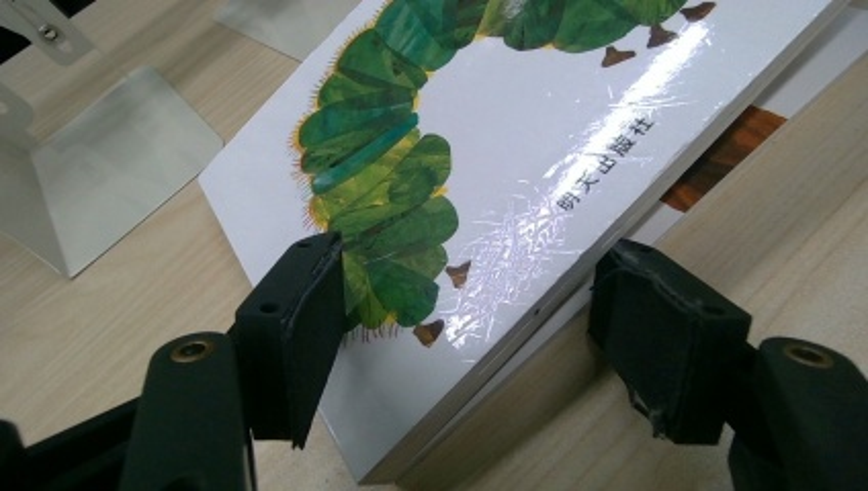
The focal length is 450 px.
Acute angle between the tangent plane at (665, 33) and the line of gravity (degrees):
79°
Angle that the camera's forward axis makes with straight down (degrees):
37°
